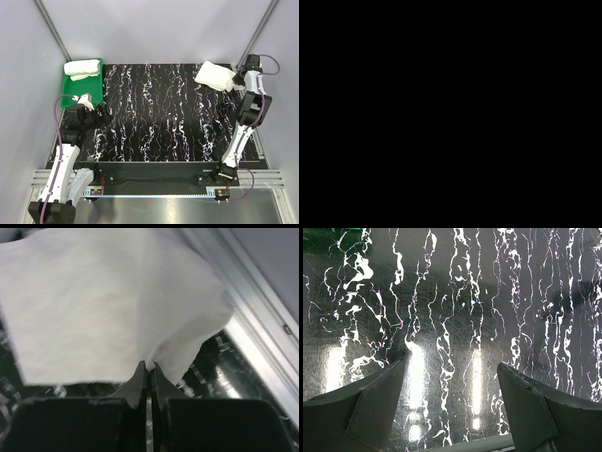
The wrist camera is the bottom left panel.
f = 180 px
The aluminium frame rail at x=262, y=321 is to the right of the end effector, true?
Yes.

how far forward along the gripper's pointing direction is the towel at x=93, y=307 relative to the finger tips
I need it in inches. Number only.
3.7

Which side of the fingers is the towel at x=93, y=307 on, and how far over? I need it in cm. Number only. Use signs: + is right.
-6.8

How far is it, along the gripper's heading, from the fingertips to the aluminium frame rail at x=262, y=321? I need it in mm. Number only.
58

